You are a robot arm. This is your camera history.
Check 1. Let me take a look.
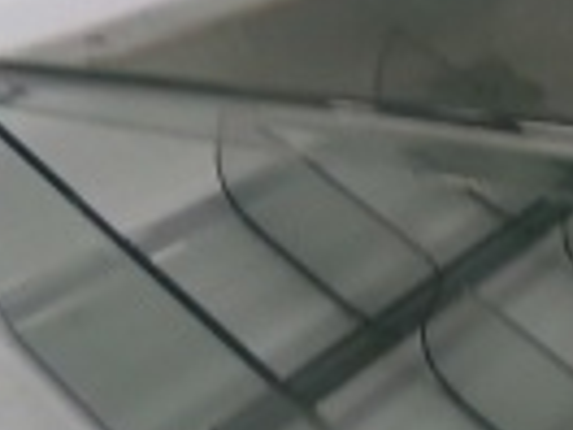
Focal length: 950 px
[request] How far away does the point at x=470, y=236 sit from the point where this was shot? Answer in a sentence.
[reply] The point at x=470, y=236 sits 23.0 cm from the camera.
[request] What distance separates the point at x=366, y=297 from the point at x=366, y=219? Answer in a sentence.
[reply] The distance from the point at x=366, y=297 to the point at x=366, y=219 is 2.6 cm.
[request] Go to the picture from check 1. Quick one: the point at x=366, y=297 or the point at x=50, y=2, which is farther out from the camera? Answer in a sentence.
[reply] Between the point at x=50, y=2 and the point at x=366, y=297, the greater distance from the camera belongs to the point at x=50, y=2.
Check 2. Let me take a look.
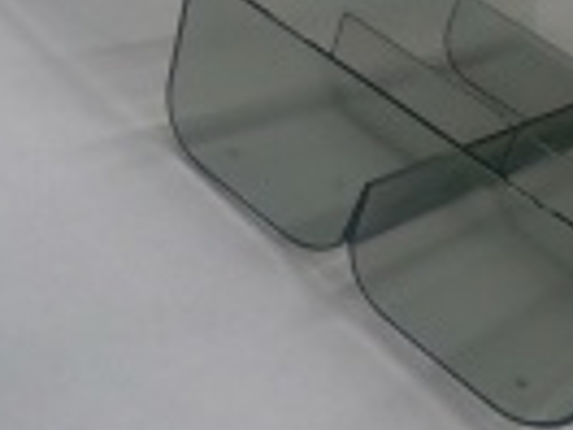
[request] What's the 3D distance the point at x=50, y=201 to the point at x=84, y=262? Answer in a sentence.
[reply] A straight line from the point at x=50, y=201 to the point at x=84, y=262 would be 2.0 cm long.
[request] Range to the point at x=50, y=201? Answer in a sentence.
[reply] The point at x=50, y=201 has a depth from the camera of 20.4 cm.
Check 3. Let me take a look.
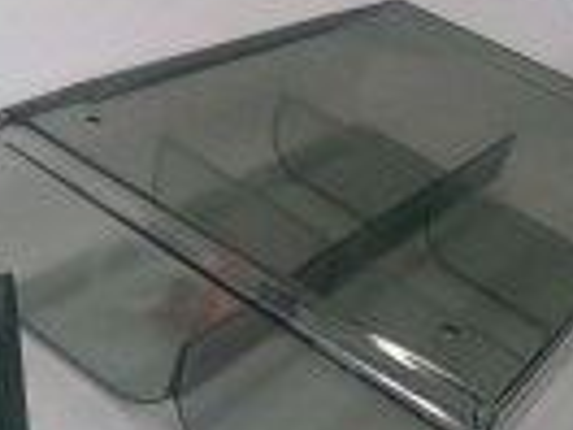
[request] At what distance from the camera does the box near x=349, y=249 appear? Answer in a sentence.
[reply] The depth of the box near x=349, y=249 is 24.2 cm.
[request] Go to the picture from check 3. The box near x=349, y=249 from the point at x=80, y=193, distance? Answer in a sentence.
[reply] The point at x=80, y=193 lies at a distance from the box near x=349, y=249 of about 7.5 cm.
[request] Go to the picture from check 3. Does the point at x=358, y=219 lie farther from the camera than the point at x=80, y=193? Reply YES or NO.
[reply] YES
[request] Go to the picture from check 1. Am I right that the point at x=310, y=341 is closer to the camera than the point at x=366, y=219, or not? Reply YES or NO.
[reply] YES
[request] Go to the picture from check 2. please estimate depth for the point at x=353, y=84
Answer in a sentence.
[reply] From where the picture was taken, the point at x=353, y=84 is about 19.1 cm away.
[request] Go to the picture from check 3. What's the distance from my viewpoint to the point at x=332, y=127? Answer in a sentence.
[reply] The camera is separated from the point at x=332, y=127 by 34.1 cm.
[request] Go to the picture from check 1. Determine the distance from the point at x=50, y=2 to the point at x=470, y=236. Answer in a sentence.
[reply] The real-world distance between the point at x=50, y=2 and the point at x=470, y=236 is approximately 13.0 cm.
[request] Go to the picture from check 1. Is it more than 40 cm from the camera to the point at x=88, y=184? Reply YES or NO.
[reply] NO
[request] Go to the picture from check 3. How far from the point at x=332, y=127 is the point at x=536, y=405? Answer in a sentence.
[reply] The distance of the point at x=536, y=405 from the point at x=332, y=127 is about 13.3 cm.
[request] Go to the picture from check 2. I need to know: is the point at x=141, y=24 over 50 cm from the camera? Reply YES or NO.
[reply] NO
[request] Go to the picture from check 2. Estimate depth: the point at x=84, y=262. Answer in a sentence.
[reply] The point at x=84, y=262 lies at roughly 19.2 cm from the camera.
